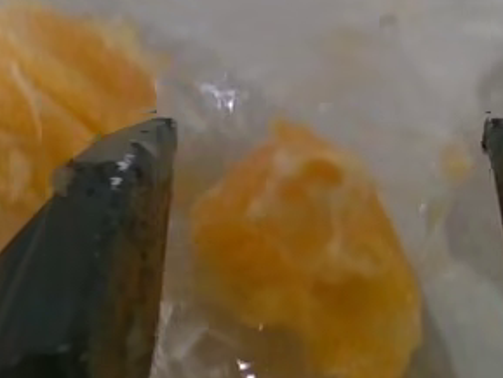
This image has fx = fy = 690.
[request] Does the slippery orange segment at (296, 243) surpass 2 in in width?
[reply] No
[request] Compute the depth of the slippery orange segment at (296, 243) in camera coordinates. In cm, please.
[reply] The camera is 11.7 cm from the slippery orange segment at (296, 243).
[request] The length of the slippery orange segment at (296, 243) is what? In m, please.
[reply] Probably 0.045 m.
